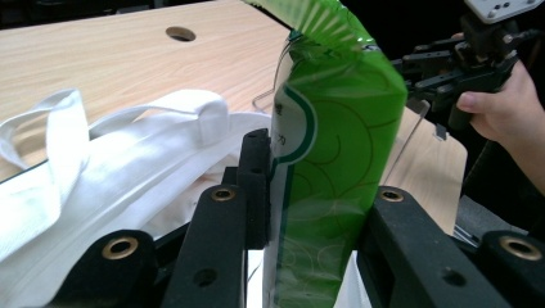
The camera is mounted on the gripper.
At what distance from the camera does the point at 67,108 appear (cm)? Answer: 21.1 cm
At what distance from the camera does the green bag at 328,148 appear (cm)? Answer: 6.5 cm
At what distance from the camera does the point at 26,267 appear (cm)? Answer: 14.4 cm
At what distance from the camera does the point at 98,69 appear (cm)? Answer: 35.3 cm
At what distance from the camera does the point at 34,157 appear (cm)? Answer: 25.3 cm
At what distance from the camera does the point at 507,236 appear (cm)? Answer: 6.2 cm
